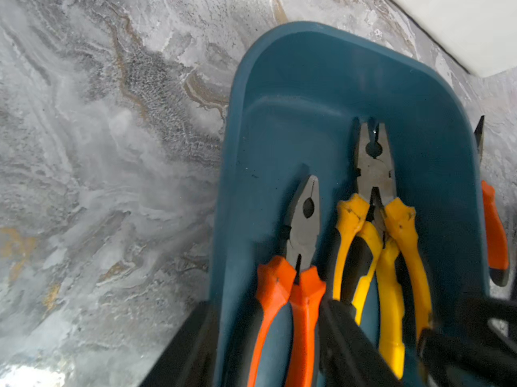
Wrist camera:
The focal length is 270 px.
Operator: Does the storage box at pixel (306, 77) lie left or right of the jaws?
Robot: right
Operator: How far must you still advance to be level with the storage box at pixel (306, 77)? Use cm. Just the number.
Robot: 12.9
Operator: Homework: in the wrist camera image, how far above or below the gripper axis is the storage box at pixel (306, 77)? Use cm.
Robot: 5.6 up
